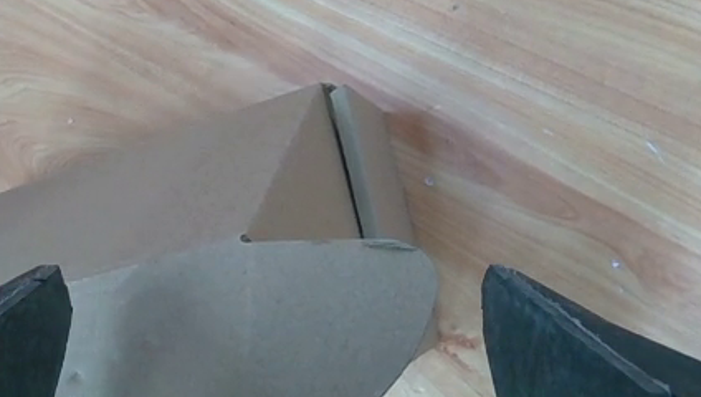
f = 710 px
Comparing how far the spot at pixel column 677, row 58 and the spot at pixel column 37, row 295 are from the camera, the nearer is the spot at pixel column 37, row 295.
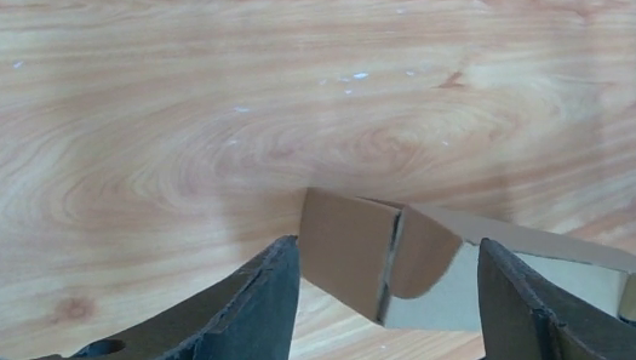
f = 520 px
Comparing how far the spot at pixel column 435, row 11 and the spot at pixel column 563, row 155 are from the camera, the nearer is the spot at pixel column 435, row 11.
